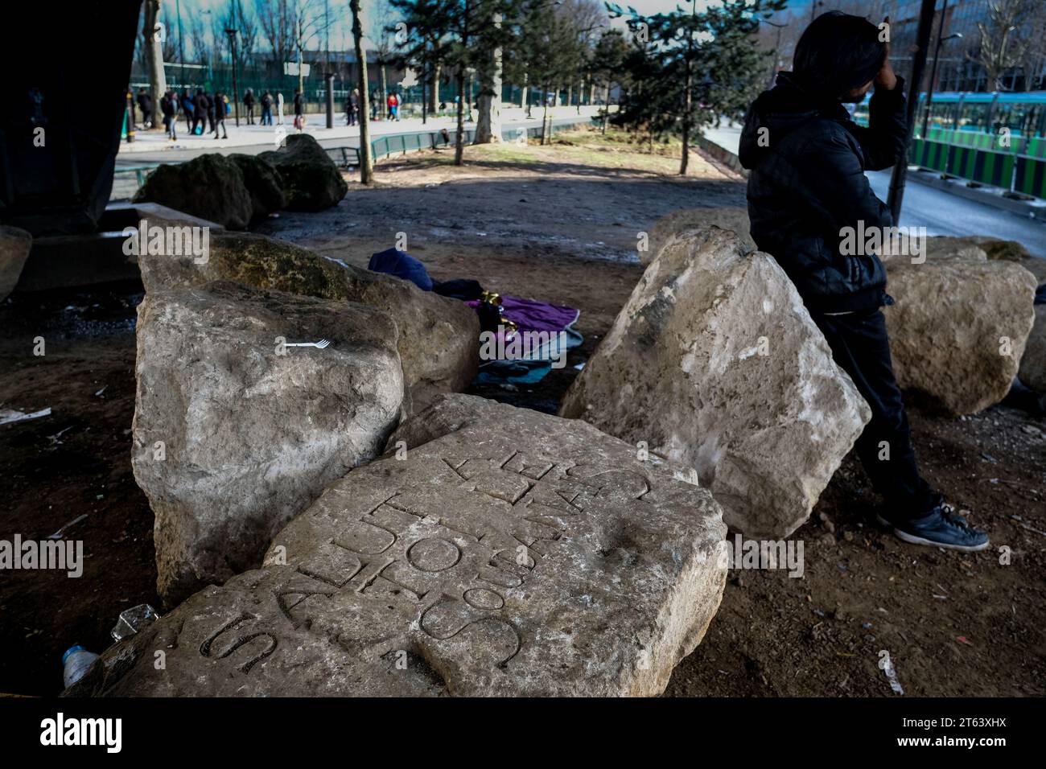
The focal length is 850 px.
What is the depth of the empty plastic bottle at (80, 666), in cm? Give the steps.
Endpoints: (93, 652), (64, 688)
Physical size ~ 16.8 cm
Apparent size = sqrt((93 - 64)**2 + (688 - 652)**2) = 46 px
Depth = focal length * physical size / apparent size = 850 * 16.8 / 46 = 310.4 cm
